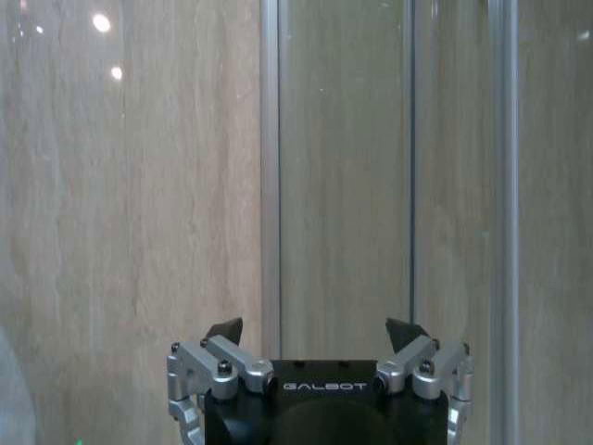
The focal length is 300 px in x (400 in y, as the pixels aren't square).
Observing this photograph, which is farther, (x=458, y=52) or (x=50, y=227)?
(x=50, y=227)

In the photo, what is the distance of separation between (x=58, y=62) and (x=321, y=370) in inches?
24.16

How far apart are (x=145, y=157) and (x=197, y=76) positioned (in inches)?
6.27

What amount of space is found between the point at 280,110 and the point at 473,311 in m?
0.48

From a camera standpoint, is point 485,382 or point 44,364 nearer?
point 485,382

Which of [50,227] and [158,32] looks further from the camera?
[158,32]

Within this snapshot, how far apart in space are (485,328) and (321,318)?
10.51 inches

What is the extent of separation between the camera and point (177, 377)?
14.9 cm

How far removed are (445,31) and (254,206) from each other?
451 millimetres

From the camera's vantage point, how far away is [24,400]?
0.51 meters

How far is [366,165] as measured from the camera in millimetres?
425

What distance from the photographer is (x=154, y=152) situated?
58.2 cm

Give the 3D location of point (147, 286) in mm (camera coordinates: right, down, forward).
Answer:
(-298, 87, 585)

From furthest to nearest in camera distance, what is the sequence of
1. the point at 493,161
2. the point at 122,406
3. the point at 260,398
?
1. the point at 122,406
2. the point at 493,161
3. the point at 260,398

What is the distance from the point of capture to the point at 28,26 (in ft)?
1.62

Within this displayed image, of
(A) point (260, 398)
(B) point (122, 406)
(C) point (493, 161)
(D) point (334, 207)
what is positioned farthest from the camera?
(B) point (122, 406)

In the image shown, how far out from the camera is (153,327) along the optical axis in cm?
59.2

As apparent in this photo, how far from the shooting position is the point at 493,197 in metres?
0.30

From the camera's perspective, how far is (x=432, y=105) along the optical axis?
1.115ft

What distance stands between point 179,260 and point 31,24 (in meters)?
0.37

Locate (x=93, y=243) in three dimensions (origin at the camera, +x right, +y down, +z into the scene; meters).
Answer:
(-0.375, 0.022, 0.542)

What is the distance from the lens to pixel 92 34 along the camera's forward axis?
0.53 meters

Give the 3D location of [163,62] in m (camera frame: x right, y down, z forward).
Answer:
(-0.267, -0.238, 0.584)
